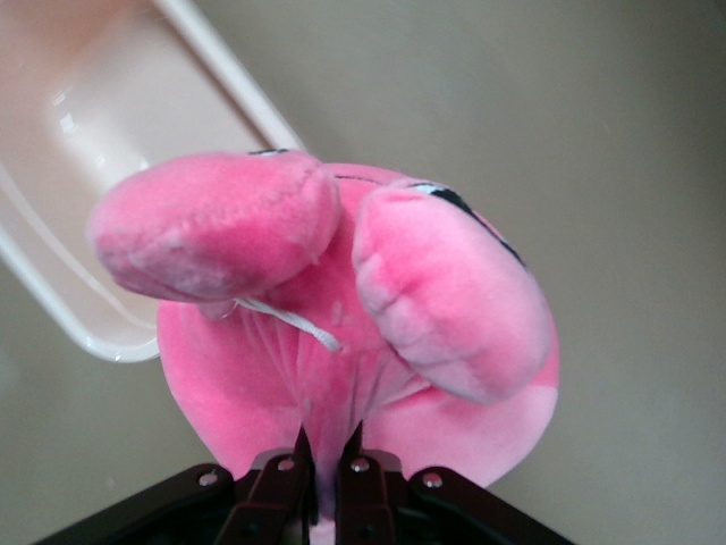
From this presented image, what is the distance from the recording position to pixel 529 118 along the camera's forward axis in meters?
0.422

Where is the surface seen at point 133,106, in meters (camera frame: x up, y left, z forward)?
(0.177, 0.244, 0.457)

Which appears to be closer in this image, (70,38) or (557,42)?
(557,42)

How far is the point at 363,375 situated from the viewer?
130mm

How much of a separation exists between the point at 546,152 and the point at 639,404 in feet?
0.894

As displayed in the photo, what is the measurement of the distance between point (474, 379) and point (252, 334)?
7.2cm

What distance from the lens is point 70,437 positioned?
1.726ft

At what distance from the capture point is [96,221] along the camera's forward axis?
11.4cm

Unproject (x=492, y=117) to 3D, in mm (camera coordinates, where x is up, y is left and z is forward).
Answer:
(153, -124, 426)

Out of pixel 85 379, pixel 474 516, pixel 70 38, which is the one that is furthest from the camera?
pixel 85 379

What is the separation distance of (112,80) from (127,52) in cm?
3.2

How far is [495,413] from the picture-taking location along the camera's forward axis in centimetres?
14.5

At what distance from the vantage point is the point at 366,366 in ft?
0.425

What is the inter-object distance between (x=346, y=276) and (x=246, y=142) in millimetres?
359

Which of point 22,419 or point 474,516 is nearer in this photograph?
point 474,516

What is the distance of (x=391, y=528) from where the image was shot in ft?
0.290

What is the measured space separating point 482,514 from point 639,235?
0.416 m

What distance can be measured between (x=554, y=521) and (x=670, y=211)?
1.127ft

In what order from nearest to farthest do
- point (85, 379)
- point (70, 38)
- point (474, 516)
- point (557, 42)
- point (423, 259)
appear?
point (474, 516), point (423, 259), point (557, 42), point (70, 38), point (85, 379)

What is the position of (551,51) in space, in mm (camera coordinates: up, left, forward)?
(211, -176, 412)

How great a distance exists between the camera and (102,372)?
0.511m

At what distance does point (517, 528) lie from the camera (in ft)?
0.305

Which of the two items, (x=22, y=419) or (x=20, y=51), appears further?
(x=22, y=419)
